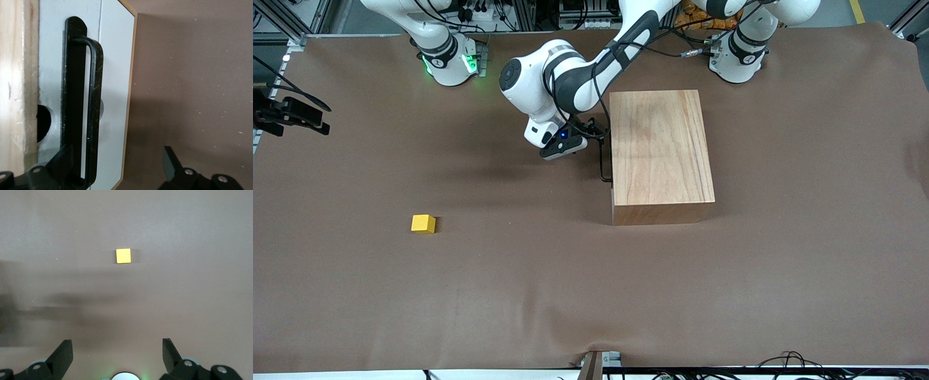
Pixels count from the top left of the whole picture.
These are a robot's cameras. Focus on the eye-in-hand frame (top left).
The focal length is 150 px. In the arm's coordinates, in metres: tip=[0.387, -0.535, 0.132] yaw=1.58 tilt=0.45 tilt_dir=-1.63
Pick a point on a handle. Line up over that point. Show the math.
Handle: at (93, 111)
Going straight down, the gripper lands at: (155, 124)
Gap right in the picture ≈ -0.016 m
Gap up in the picture ≈ 0.049 m
Picture right, in the arm's axes = (cos(yaw), sin(yaw)) = (cos(1.58), sin(1.58)) = (-0.009, 1.000)
Picture up, in the arm's axes = (-sin(yaw), cos(yaw)) = (-1.000, -0.009)
Move = gap right · picture right + gap up · picture up = -0.016 · (-0.009, 1.000) + 0.049 · (-1.000, -0.009) = (-0.049, -0.016) m
Goal = tip + move = (0.387, -0.535) + (-0.049, -0.016) = (0.338, -0.551) m
Distance to move = √((-0.049)² + (-0.016)²) = 0.052 m
Already lined up (within 0.02 m)? 0.052 ≥ 0.02, so no
